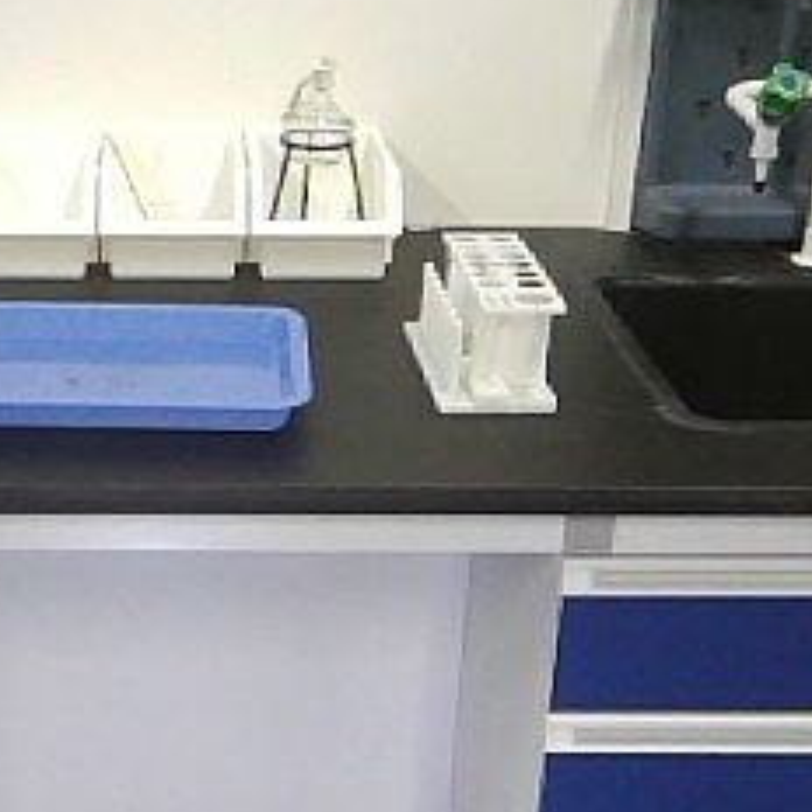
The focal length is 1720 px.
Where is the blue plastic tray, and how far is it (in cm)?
(78, 355), 162.4 cm
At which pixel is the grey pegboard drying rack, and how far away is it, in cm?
(729, 138), 189.8 cm
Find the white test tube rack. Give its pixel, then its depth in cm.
(481, 337), 147.3 cm
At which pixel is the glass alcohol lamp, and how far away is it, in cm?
(316, 131), 187.1 cm
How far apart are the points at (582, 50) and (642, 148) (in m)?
0.126
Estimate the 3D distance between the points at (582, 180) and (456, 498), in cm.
77.6
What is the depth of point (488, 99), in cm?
192.1
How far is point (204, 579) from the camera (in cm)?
175.6
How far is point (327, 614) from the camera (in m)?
1.767
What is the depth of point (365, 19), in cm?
188.4
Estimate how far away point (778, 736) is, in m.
1.448
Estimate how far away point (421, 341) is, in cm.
155.0
